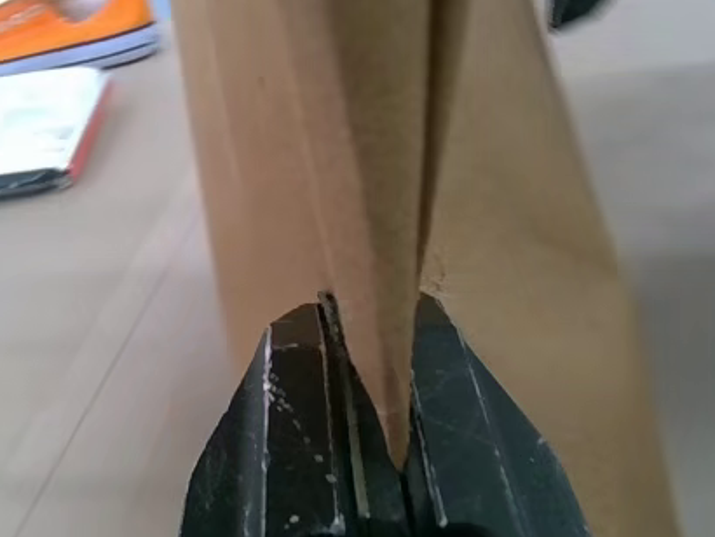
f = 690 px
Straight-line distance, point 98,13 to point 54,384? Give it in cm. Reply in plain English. Roughly 48.4 centimeters in a straight line.
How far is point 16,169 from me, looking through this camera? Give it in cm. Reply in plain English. 43.2 centimeters or so.
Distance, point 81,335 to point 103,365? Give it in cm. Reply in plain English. Around 2.9 centimeters.
